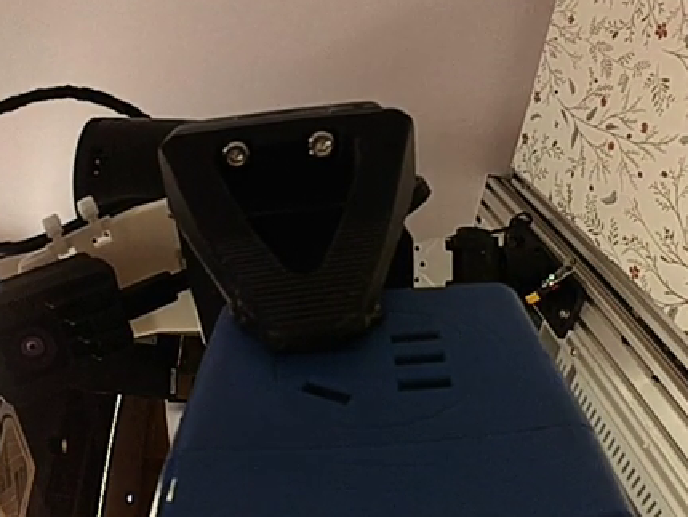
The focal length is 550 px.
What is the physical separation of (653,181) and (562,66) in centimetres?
24.2

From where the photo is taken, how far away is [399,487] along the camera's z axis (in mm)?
61

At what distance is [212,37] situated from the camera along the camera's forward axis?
681 millimetres

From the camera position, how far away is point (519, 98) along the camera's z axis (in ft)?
2.524

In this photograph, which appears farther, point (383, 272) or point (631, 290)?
point (631, 290)

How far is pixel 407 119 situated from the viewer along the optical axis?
5.23 inches

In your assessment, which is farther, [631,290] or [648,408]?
[631,290]

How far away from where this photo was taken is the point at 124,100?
2.314 feet

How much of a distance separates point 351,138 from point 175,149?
0.044 metres

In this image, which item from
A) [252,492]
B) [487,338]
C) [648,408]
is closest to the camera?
[252,492]

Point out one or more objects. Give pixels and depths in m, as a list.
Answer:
- cube (391, 479): 0.062 m

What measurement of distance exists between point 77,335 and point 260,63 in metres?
0.623

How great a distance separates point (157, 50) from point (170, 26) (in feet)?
0.124

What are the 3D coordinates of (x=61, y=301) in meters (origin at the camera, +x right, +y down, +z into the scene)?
(-0.086, 0.013, 0.151)

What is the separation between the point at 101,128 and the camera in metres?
0.220

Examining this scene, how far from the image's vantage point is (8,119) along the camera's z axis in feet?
2.254

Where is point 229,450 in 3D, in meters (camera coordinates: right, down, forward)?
(-0.015, 0.025, 0.068)

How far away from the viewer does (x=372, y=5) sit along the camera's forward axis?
68.3 cm
